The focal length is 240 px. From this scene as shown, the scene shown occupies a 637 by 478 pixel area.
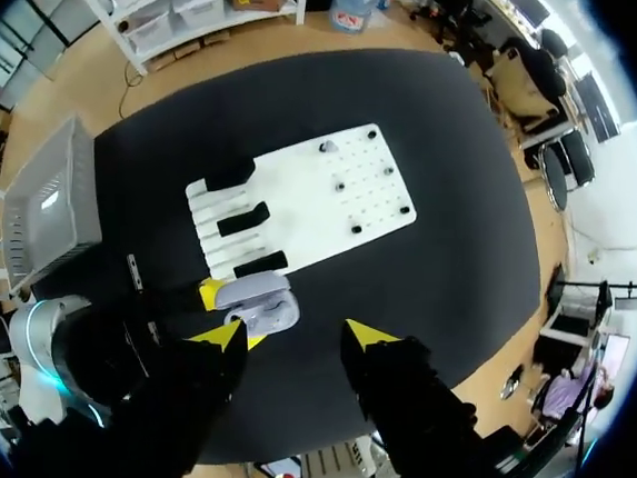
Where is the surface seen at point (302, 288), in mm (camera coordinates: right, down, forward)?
(-20, 65, 305)

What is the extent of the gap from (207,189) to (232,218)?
0.051 meters

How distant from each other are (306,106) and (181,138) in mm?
198

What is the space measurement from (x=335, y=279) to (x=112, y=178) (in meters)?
0.394

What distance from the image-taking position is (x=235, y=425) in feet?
0.904

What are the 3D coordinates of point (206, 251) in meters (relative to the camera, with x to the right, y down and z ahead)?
(-0.145, 0.017, 0.280)

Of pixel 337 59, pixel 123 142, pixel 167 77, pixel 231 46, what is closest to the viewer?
pixel 123 142

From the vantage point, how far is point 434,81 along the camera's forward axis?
0.363 meters

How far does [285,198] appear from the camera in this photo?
30.1 cm

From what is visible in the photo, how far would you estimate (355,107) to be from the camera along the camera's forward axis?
0.331 meters

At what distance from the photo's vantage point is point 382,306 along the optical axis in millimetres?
320

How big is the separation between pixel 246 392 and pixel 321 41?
179.4 cm

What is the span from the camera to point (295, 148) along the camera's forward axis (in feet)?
1.006

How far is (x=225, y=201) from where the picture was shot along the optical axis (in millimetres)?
288

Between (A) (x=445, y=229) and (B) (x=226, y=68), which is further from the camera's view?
(B) (x=226, y=68)

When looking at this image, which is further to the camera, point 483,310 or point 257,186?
point 483,310

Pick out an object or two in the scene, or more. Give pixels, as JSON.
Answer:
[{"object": "case", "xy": [261, 302]}]

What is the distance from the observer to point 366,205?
31.7cm
